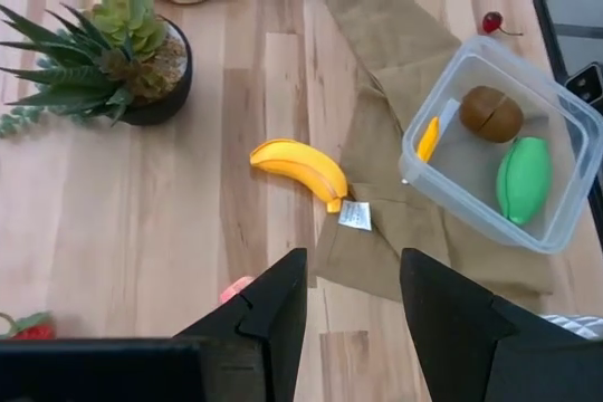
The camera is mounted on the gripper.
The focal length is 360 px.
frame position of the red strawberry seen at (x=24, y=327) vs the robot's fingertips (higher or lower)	lower
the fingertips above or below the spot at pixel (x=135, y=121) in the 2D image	below
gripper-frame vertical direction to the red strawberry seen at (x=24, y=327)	down
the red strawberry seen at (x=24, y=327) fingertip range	29.3 centimetres
